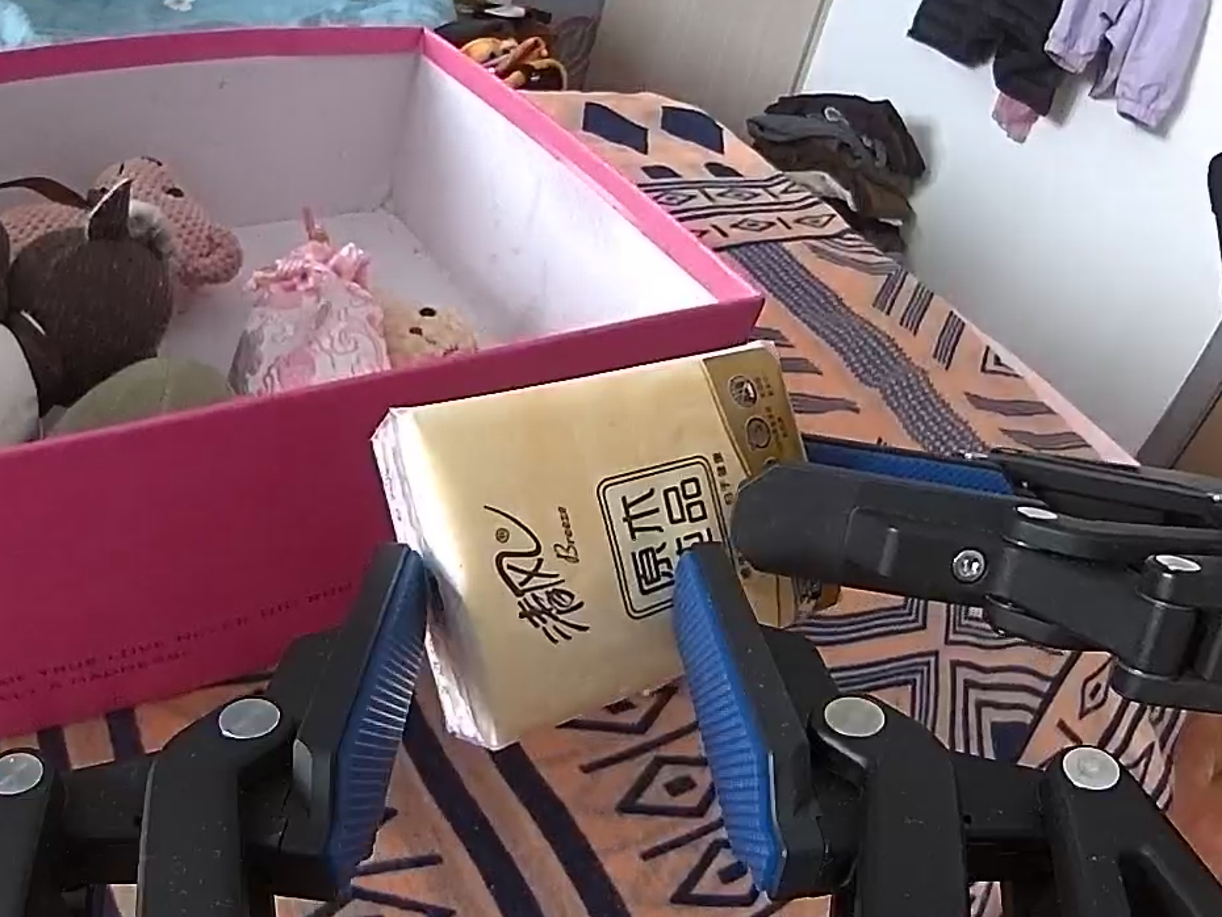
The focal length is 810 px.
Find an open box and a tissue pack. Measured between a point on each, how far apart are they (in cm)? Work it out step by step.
Open box: at (51, 591), depth ≈ 14.8 cm
Tissue pack: at (590, 526), depth ≈ 12.3 cm
Offset in the image plane ≈ 11.9 cm
Depth offset = 14.8 - 12.3 = 2.5 cm
Distance = √(offset in the image plane² + depth offset²) = √(11.9² + 2.5²) = 12.2 cm
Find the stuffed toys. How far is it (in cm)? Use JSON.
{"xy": [51, 300], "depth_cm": 20.5}
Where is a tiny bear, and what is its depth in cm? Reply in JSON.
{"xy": [426, 329], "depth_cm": 29.9}
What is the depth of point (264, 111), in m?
0.35
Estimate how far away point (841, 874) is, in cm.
6.3
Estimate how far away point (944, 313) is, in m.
0.50
